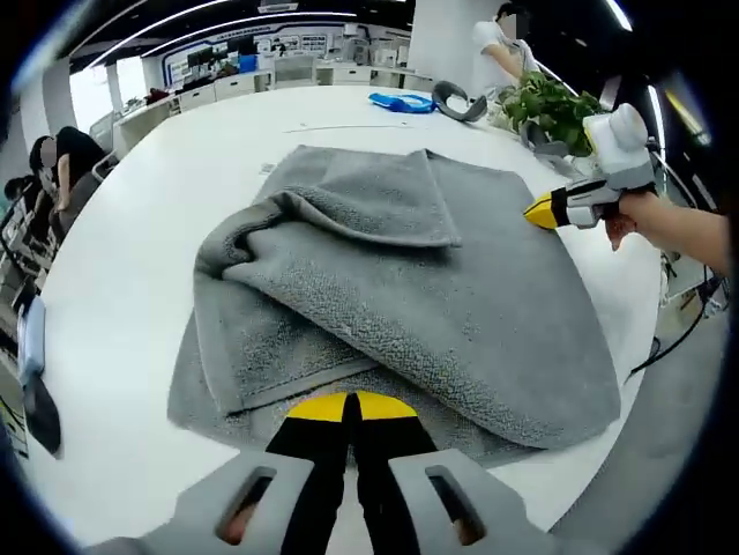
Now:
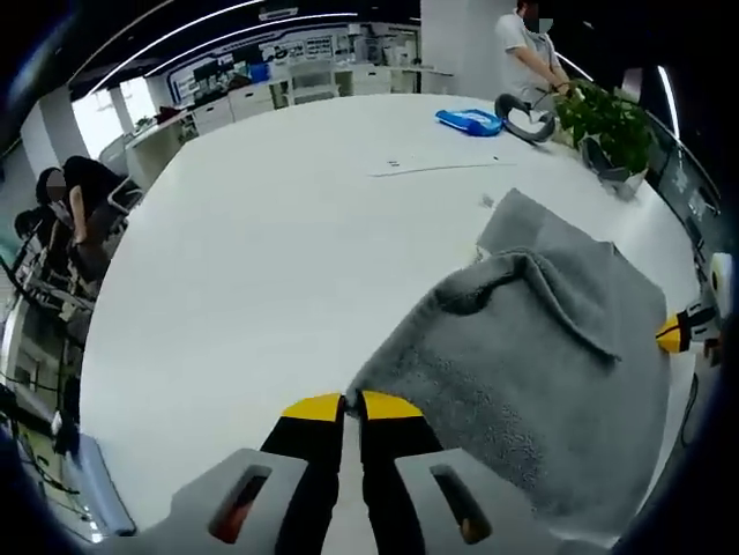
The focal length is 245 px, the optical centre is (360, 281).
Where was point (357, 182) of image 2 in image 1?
[270, 136]
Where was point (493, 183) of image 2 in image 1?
[386, 135]
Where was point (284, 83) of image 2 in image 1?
[269, 75]
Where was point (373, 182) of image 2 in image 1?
[281, 135]
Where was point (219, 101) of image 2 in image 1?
[206, 87]
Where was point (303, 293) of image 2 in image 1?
[202, 189]
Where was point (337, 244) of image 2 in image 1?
[235, 166]
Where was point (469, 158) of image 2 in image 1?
[376, 123]
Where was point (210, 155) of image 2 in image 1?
[181, 126]
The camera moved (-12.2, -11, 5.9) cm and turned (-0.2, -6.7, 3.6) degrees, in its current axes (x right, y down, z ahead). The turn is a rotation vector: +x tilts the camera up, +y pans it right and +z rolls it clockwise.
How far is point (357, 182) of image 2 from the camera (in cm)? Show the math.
In image 1: (270, 136)
Lens distortion: too large to triangulate
Depth by eye ≈ 29.5 cm
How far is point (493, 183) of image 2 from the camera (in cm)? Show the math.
In image 1: (386, 135)
Lens distortion: too large to triangulate
Depth by eye ≈ 29.3 cm
